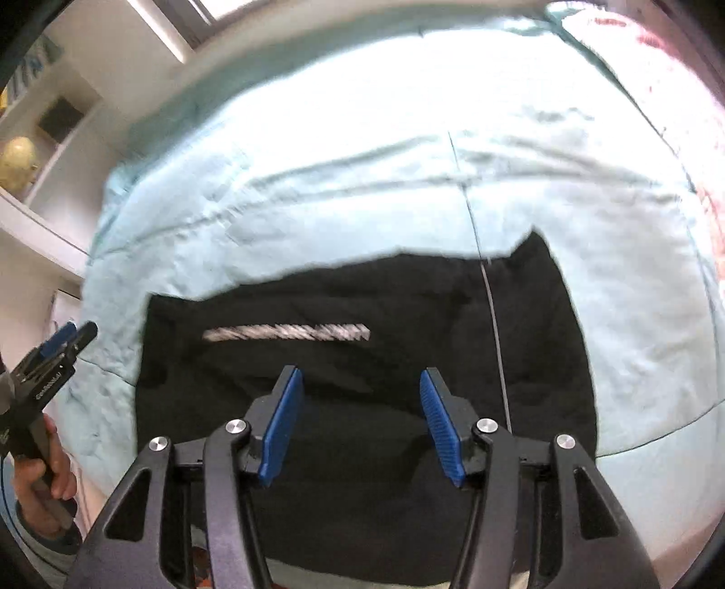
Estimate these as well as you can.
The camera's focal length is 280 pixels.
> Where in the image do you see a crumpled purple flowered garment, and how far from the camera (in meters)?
Not in this picture.
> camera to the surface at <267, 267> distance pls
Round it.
0.36 m.
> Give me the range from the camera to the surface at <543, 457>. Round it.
0.06 m.
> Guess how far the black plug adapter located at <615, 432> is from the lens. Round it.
Not visible.
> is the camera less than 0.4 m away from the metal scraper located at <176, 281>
Metal scraper not found.
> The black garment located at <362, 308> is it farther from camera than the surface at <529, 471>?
Yes.
